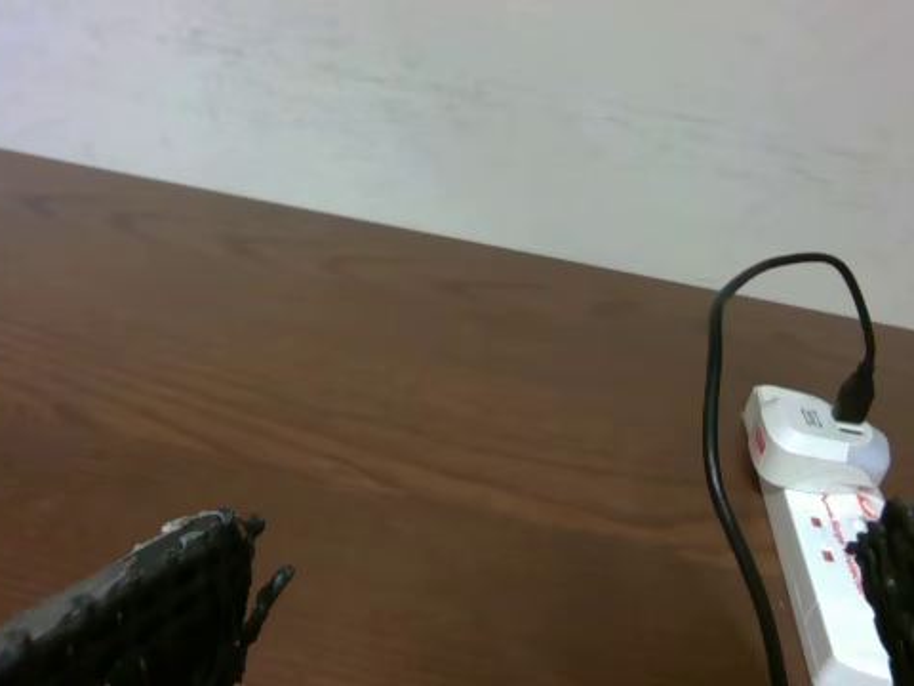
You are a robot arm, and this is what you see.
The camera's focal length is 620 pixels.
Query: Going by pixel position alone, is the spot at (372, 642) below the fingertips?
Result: Yep.
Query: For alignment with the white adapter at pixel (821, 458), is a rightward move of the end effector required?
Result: yep
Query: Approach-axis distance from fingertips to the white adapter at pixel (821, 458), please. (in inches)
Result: The remaining forward travel before the fingers are even with the white adapter at pixel (821, 458) is 7.9 in.
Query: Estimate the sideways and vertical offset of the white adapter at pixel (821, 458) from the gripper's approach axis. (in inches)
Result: The sideways and vertical offset from the gripper's axis to the white adapter at pixel (821, 458) is 5.7 in right and 4.8 in down.
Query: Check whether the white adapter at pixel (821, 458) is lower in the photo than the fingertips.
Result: Nope.
